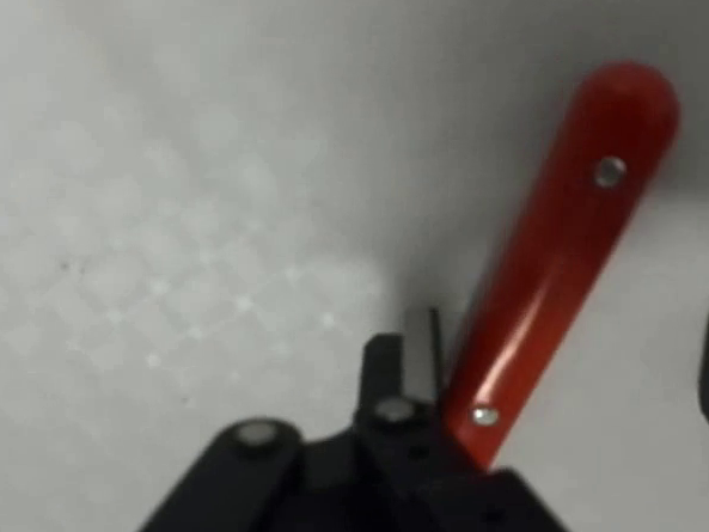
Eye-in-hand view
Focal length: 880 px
**Question:** Along the viewing direction, how far away is the spoon @ [552, 245]?
**Answer:** Approx. 5.8 inches

**Question:** Depth to point [409, 472], please.
**Answer:** Approx. 4.4 inches

**Question:** How far apart are point [313, 347] and the spoon @ [552, 245] in real space, point to point?
**Answer:** Approx. 2.0 inches

**Question:** How far away does point [313, 347] sit from the point where this was shot?
**Answer:** Approx. 6.6 inches

**Question:** How far from point [148, 509] is point [409, 472]?
**Answer:** Approx. 3.7 inches

**Question:** What distance separates point [240, 246] from point [494, 169]?
**Answer:** Approx. 1.9 inches

